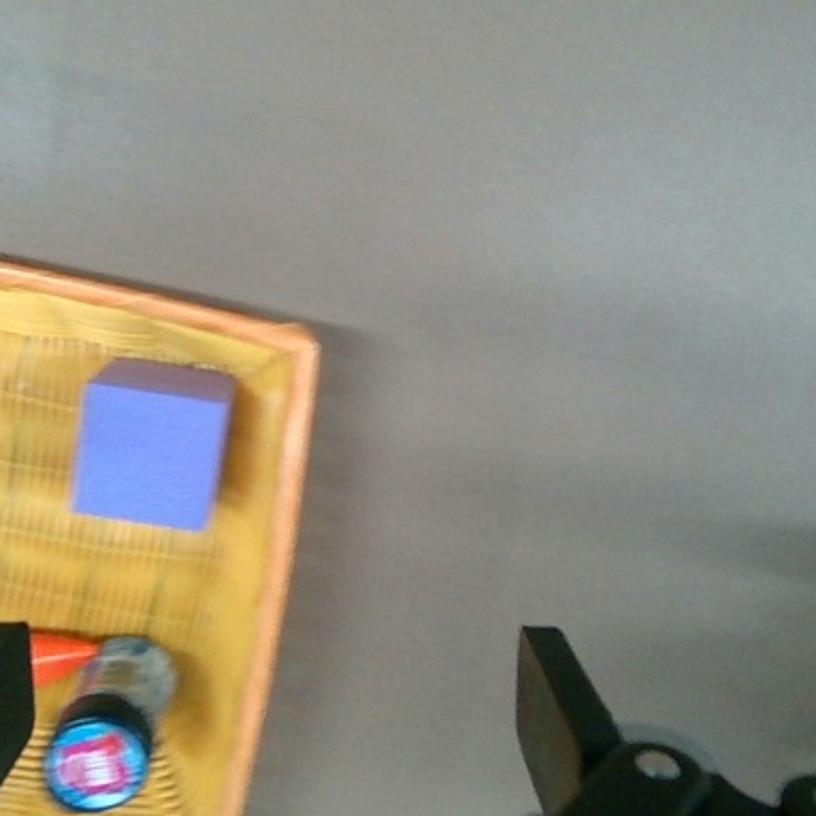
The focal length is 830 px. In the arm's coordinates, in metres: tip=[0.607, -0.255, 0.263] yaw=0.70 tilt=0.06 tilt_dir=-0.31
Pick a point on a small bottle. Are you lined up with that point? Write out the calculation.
Small bottle: at (103, 748)
Spot straight below the gripper: (289, 443)
Offset right in the image ≈ -0.083 m
Offset up in the image ≈ -0.130 m
Image right, in the arm's axes = (cos(yaw), sin(yaw)) = (cos(0.70), sin(0.70)) = (0.765, 0.644)
Image up, in the arm's axes = (-sin(yaw), cos(yaw)) = (-0.644, 0.765)
Move = offset right × image right + offset up × image up = -0.083 × (0.765, 0.644) + (-0.130) × (-0.644, 0.765) = (0.020, -0.153) m
New position = tip + move = (0.607, -0.255) + (0.020, -0.153) = (0.627, -0.408) m
Distance to move = √(0.020² + (-0.153)²) = 0.154 m
Lined up (within 0.02 m)? 0.154 ≥ 0.02, so no
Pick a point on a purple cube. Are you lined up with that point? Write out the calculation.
Purple cube: at (150, 444)
Spot straight below the gripper: (289, 443)
Offset right in the image ≈ -0.060 m
Offset up in the image ≈ 0.002 m
Image right, in the arm's axes = (cos(yaw), sin(yaw)) = (cos(0.70), sin(0.70)) = (0.765, 0.644)
Image up, in the arm's axes = (-sin(yaw), cos(yaw)) = (-0.644, 0.765)
Move = offset right × image right + offset up × image up = -0.060 × (0.765, 0.644) + 0.002 × (-0.644, 0.765) = (-0.047, -0.037) m
New position = tip + move = (0.607, -0.255) + (-0.047, -0.037) = (0.560, -0.292) m
Distance to move = √((-0.047)² + (-0.037)²) = 0.060 m
Lined up (within 0.02 m)? 0.060 ≥ 0.02, so no
